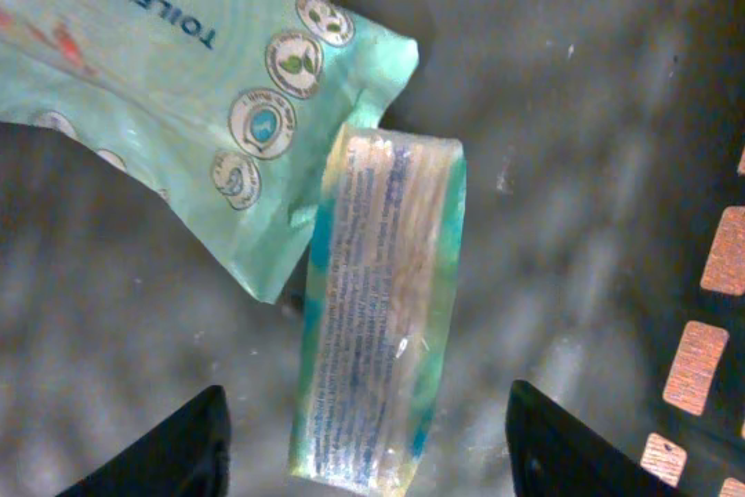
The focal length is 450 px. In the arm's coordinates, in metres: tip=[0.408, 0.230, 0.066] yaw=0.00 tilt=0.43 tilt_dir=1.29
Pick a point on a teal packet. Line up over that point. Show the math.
Teal packet: pixel (239, 76)
Going straight down, the gripper lands at: (350, 350)
Gap right in the picture ≈ -0.027 m
Gap up in the picture ≈ 0.069 m
Picture right, in the arm's axes = (cos(yaw), sin(yaw)) = (cos(0.00), sin(0.00)) = (1.000, 0.000)
Picture up, in the arm's axes = (-sin(yaw), cos(yaw)) = (0.000, 1.000)
Move = gap right × picture right + gap up × picture up = -0.027 × (1.000, 0.000) + 0.069 × (0.000, 1.000) = (-0.027, 0.069) m
Target = tip + move = (0.408, 0.230) + (-0.027, 0.069) = (0.381, 0.299) m
Length of the move = √((-0.027)² + 0.069²) = 0.074 m
Lined up before moving (within 0.02 m)? 0.074 ≥ 0.02, so no
